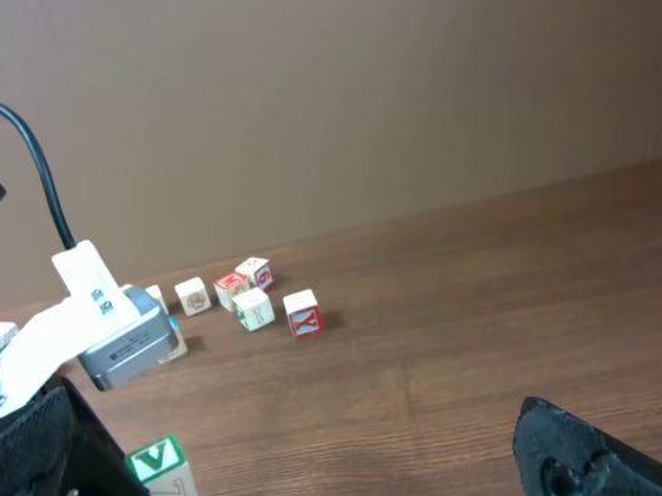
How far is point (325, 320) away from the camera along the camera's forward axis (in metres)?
0.45

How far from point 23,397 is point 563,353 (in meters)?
0.35

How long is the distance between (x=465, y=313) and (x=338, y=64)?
32.8cm

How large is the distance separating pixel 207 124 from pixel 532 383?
0.45 metres

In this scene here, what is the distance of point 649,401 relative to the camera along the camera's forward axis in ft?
1.00

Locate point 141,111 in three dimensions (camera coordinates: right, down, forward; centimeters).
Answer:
(-23.4, -16.9, 54.8)

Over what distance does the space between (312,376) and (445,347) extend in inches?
4.43

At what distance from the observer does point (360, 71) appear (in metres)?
0.56

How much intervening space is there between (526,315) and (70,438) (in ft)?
1.25

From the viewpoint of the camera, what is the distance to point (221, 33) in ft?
1.72

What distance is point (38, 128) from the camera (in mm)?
541

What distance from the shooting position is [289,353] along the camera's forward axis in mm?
417

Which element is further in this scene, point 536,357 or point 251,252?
point 251,252

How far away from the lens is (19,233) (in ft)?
1.95

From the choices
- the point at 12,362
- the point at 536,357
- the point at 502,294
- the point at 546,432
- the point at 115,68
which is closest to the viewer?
the point at 546,432

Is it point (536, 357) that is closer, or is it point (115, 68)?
point (536, 357)

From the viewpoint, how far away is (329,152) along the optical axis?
1.959 ft

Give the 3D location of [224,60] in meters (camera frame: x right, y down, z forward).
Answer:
(-0.126, -0.223, 0.536)

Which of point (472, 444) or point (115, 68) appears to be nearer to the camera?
point (472, 444)

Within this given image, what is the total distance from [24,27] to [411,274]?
518 millimetres

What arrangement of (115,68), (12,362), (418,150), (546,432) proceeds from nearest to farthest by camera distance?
1. (546,432)
2. (12,362)
3. (115,68)
4. (418,150)

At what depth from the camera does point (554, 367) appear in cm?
34.4

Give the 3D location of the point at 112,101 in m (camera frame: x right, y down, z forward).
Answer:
(-0.266, -0.179, 0.539)
